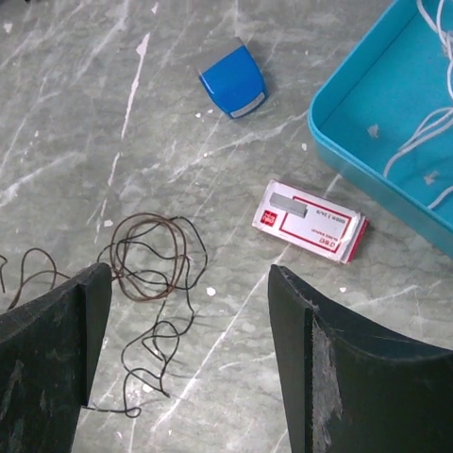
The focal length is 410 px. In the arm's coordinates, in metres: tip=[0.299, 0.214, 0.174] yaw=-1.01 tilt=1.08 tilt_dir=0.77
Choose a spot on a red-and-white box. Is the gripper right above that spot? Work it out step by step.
Red-and-white box: at (315, 224)
Spot straight below the gripper: (278, 285)
Error right in the picture: about 0.029 m
Error up in the picture: about 0.041 m
Picture right, in the arm's axes = (cos(yaw), sin(yaw)) = (cos(-1.01), sin(-1.01)) = (0.532, -0.847)
Picture up, in the arm's axes = (-sin(yaw), cos(yaw)) = (0.847, 0.532)
Move = error right * picture right + error up * picture up = 0.029 * (0.532, -0.847) + 0.041 * (0.847, 0.532) = (0.050, -0.003) m
Target = tip + move = (0.299, 0.214) + (0.050, -0.003) = (0.349, 0.211) m
Distance to move = sqrt(0.050^2 + (-0.003)^2) = 0.050 m
Lined up (within 0.02 m)? 0.050 >= 0.02, so no
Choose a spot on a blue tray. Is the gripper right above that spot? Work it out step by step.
Blue tray: at (384, 89)
Spot straight below the gripper: (278, 285)
Error right in the picture: about 0.081 m
Error up in the picture: about 0.137 m
Picture right, in the arm's axes = (cos(yaw), sin(yaw)) = (cos(-1.01), sin(-1.01)) = (0.532, -0.847)
Picture up, in the arm's axes = (-sin(yaw), cos(yaw)) = (0.847, 0.532)
Move = error right * picture right + error up * picture up = 0.081 * (0.532, -0.847) + 0.137 * (0.847, 0.532) = (0.159, 0.004) m
Target = tip + move = (0.299, 0.214) + (0.159, 0.004) = (0.458, 0.218) m
Distance to move = sqrt(0.159^2 + 0.004^2) = 0.159 m
Lined up (within 0.02 m)? 0.159 >= 0.02, so no
